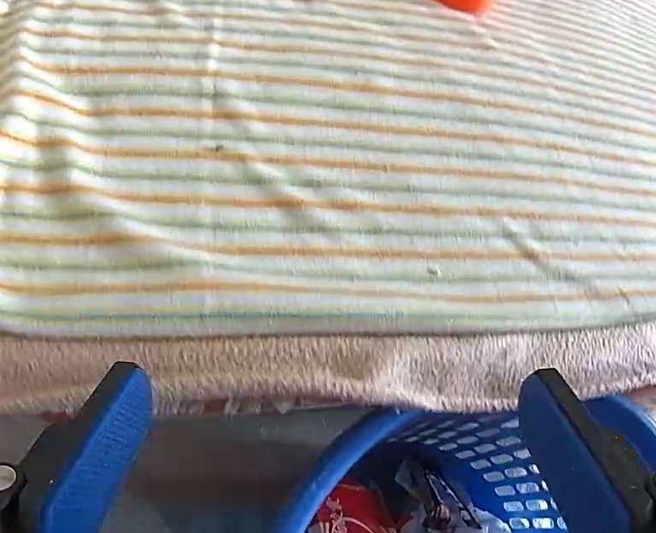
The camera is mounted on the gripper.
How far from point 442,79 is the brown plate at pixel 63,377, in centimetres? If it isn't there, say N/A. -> N/A
Is point 648,208 nearer the camera than point 349,282, or is it the reverse? -> point 349,282
is there a striped blanket here
Yes or no? -> yes
